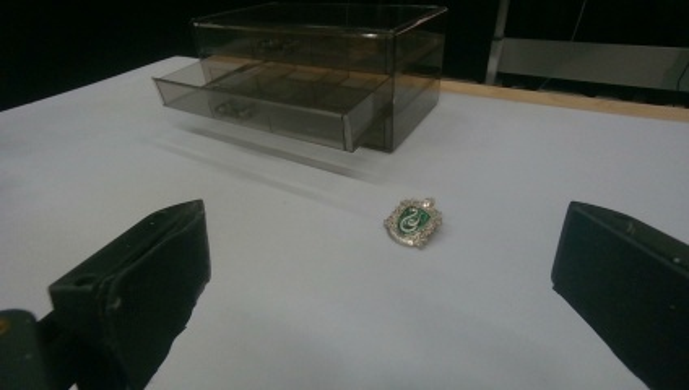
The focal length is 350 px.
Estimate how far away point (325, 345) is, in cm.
17.7
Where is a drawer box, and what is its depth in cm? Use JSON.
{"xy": [325, 65], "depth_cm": 31.2}
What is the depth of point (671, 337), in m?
0.063
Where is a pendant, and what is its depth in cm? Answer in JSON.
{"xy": [413, 221], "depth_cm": 23.4}
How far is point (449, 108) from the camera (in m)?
0.404
